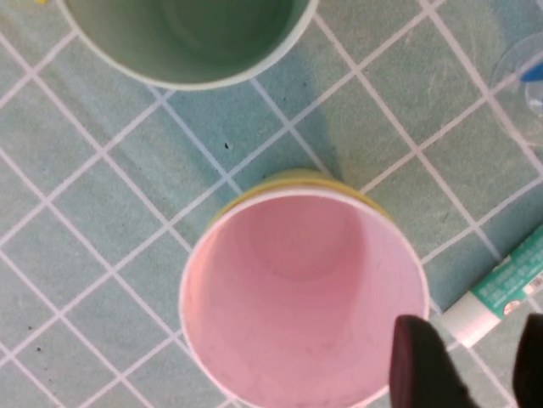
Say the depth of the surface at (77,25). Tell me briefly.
Looks like 15.0 cm.
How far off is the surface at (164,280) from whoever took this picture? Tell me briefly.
About 30.1 cm from the camera.
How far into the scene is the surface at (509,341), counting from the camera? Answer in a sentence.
That's 30.4 cm.
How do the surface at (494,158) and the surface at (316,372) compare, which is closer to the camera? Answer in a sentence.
That's the surface at (316,372).
